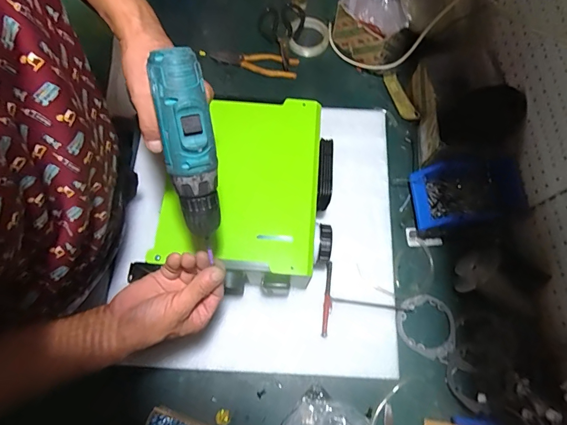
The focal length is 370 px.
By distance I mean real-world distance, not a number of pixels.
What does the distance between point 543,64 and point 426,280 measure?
41.7cm

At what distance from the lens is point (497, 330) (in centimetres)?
62.3

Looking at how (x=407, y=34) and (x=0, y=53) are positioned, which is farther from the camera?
(x=407, y=34)

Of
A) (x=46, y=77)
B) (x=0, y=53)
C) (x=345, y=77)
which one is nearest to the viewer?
(x=0, y=53)

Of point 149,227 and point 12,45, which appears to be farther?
point 149,227

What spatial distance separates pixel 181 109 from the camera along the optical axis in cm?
33.8

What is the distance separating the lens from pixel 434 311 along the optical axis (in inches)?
26.18

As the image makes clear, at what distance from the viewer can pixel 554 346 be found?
598 millimetres

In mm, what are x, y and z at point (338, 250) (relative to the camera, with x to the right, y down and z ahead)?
(101, 70, 687)

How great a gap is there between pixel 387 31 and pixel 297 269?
0.543 m

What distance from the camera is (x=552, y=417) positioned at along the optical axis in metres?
0.508

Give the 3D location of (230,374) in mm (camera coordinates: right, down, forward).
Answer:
(-88, 270, 621)

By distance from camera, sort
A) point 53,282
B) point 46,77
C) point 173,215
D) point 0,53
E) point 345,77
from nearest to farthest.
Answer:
point 0,53 < point 46,77 < point 53,282 < point 173,215 < point 345,77

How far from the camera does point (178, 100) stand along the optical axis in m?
0.337

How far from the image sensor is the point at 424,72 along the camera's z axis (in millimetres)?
720

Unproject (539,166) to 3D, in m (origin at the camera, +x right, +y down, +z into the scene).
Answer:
(0.441, -0.079, 0.640)

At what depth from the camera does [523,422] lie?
52.9cm

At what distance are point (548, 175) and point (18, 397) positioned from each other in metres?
1.619

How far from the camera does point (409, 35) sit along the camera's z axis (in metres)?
0.773

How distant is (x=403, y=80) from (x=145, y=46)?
59.5 centimetres

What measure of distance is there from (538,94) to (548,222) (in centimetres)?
22.1

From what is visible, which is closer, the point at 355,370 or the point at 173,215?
the point at 173,215

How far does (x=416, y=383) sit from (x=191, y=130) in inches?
21.66
